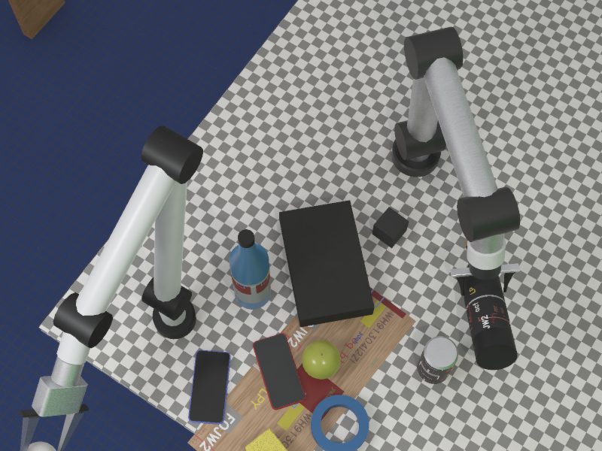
the can at (437, 360) distance from viewpoint (meters) ... 1.84
point (342, 283) distance from viewpoint (meters) ... 1.98
the box at (326, 264) distance from viewpoint (meters) ... 2.00
point (165, 419) distance from viewpoint (meters) ... 2.80
point (238, 389) distance from viewpoint (meters) ... 1.94
the phone at (278, 371) distance from viewpoint (meters) ... 1.95
